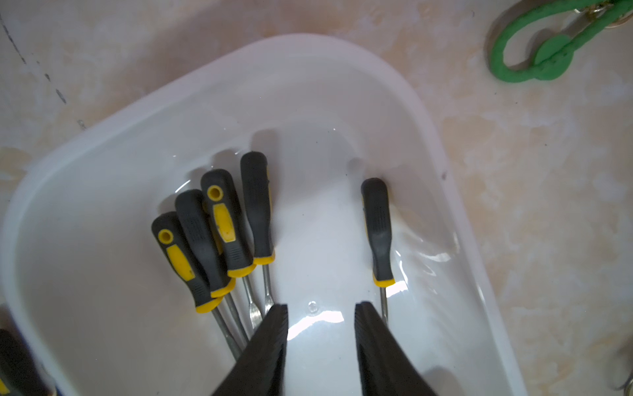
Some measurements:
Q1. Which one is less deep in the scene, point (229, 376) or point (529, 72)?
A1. point (229, 376)

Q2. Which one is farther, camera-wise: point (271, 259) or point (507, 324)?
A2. point (507, 324)

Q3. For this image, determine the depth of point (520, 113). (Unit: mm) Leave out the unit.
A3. 139

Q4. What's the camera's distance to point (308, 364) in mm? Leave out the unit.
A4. 158

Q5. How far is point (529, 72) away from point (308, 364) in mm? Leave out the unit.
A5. 225

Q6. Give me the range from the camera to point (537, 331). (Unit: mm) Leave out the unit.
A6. 159

